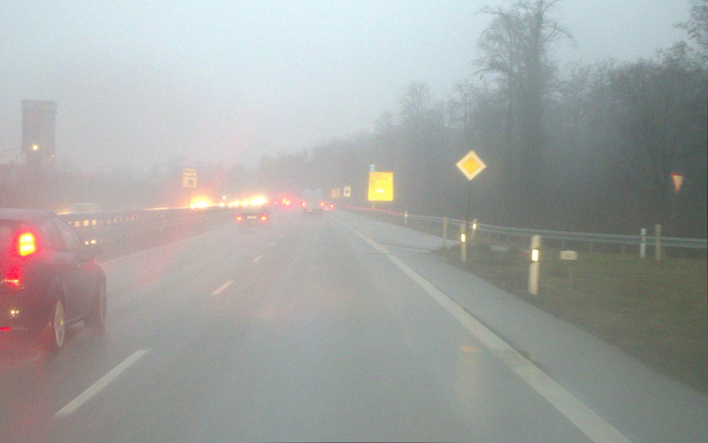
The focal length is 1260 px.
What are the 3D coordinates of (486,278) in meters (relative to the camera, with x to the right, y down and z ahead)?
(3.52, 1.61, 33.06)

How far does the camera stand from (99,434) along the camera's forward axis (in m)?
8.22

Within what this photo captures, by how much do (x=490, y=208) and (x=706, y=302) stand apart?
12.7 metres

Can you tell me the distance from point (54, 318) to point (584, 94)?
23699 mm

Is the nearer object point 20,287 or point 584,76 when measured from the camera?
point 20,287

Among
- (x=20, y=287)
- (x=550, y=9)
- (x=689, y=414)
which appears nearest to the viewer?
(x=689, y=414)

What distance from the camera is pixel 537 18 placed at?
107 ft

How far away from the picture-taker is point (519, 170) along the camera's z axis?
108 ft

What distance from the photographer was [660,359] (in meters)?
12.8

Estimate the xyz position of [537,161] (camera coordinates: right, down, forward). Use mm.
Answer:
(4842, -1432, 32868)

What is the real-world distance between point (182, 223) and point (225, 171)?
11.6ft

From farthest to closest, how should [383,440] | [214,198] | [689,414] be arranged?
[214,198] > [689,414] > [383,440]

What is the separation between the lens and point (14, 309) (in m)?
10.6

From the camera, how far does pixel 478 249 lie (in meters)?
33.1

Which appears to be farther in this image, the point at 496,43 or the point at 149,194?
the point at 149,194

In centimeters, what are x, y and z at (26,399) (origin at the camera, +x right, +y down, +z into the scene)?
(-271, 151, 1053)

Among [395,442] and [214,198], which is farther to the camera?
[214,198]

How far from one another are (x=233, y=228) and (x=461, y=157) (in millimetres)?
35833

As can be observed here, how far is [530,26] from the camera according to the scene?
3257cm

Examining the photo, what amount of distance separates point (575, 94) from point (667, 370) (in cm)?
2151

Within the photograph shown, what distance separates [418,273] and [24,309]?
909 inches

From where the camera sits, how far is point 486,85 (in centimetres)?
3290

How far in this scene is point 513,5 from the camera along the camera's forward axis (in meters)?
32.6
